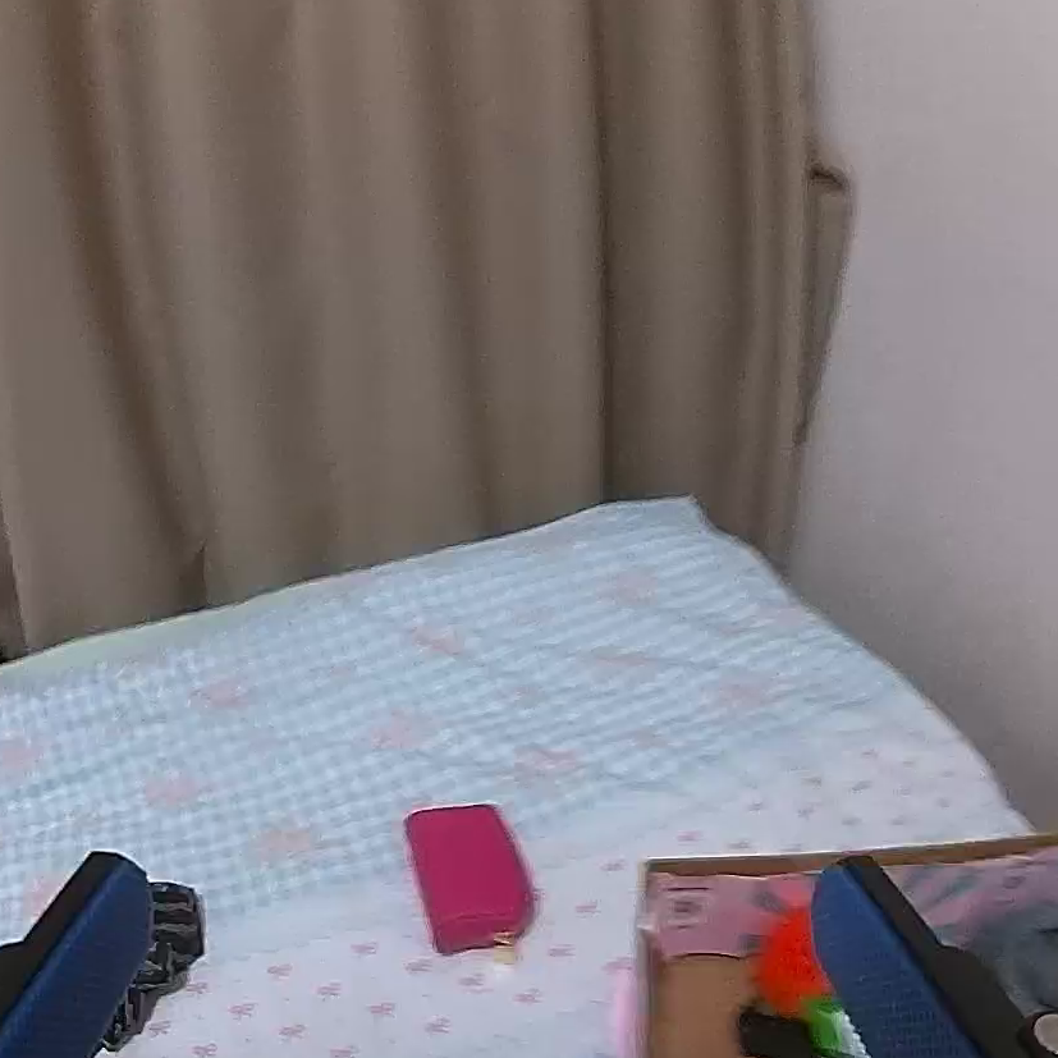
For a 100 millimetres opening, is the pouch at x=470, y=893 narrow enough?
yes
Pick the farther one: the pouch at x=470, y=893 or the box at x=711, y=1031. Tell me briefly.
Probably the pouch.
